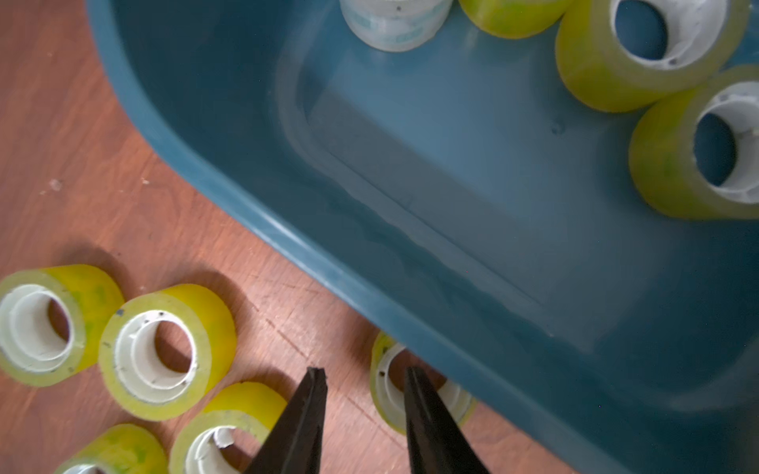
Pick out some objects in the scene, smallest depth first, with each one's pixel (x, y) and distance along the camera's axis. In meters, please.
yellow tape roll: [254, 409], 0.108 m
yellow tape roll: [388, 400], 0.109 m
yellow tape roll: [133, 371], 0.110 m
yellow tape roll: [124, 448], 0.116 m

